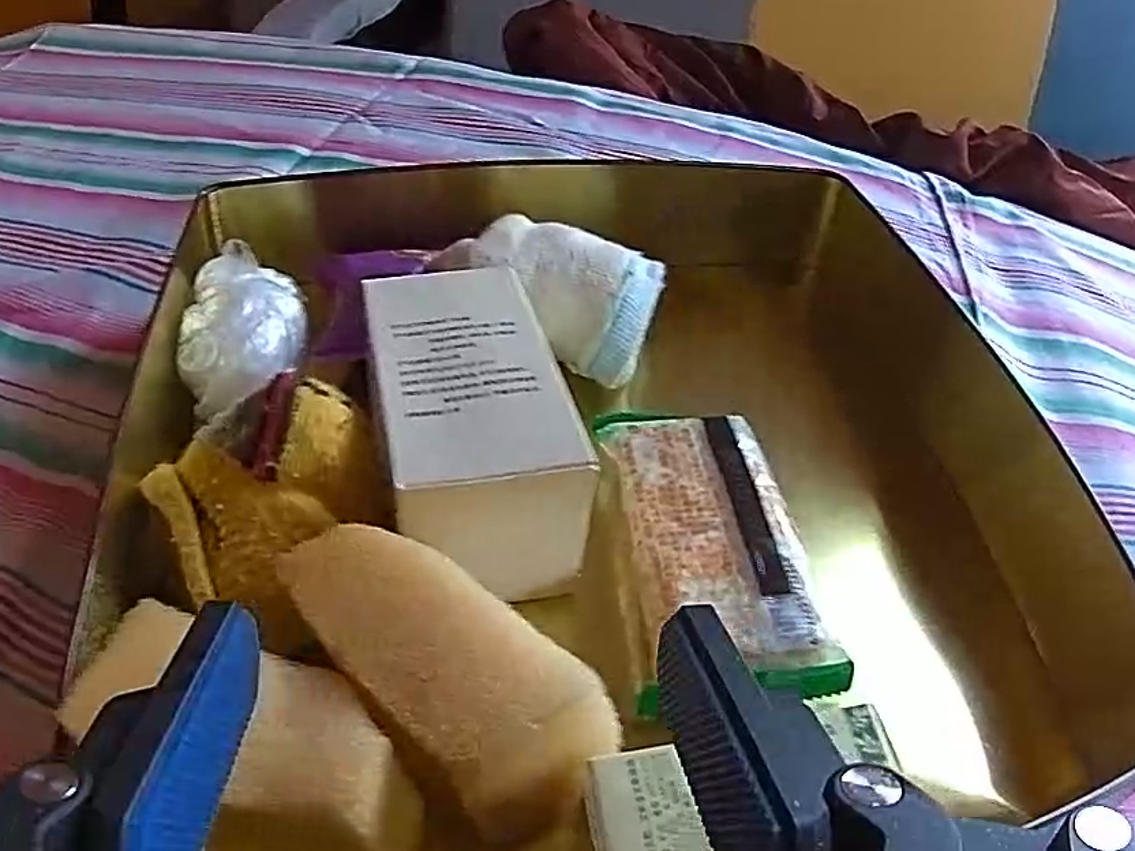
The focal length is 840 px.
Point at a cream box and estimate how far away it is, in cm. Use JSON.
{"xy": [475, 426], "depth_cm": 21.1}
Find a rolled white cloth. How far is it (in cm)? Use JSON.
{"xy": [577, 296], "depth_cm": 28.8}
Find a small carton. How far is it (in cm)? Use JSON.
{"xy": [652, 821], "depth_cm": 14.8}
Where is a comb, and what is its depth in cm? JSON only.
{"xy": [720, 535], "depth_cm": 22.4}
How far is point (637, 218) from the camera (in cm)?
34.7
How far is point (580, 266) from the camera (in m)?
0.292
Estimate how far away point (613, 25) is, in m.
0.583
